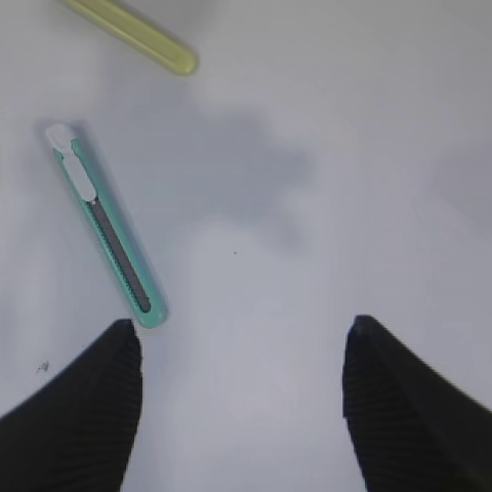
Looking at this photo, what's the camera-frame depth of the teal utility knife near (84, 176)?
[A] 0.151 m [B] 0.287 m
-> [B] 0.287 m
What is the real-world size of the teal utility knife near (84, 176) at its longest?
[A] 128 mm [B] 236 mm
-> [A] 128 mm
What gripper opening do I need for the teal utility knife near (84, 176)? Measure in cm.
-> 1.6 cm.
